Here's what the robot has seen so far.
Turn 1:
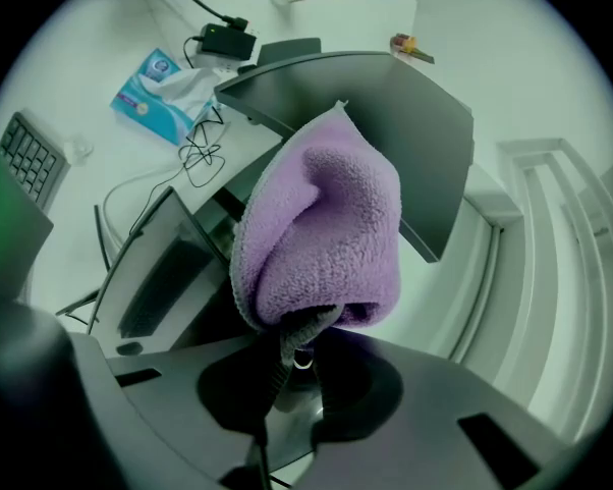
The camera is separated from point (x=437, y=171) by 15 cm.
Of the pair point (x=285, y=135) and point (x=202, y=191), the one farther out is point (x=202, y=191).
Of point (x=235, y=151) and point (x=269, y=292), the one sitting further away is point (x=235, y=151).
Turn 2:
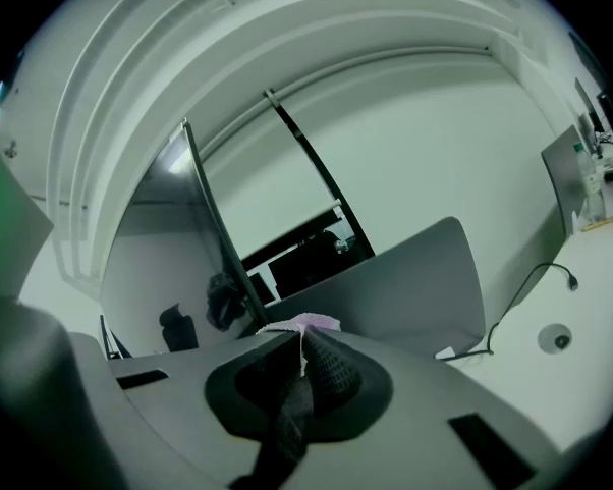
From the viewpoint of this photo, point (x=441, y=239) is 19 cm away.
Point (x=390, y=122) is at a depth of 47 cm.
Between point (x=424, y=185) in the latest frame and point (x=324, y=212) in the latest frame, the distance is 36 cm.
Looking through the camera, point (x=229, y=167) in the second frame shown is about 63 cm away.
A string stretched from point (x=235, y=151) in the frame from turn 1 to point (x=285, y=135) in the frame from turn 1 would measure 32 cm.
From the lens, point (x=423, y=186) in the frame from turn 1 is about 14 cm away.
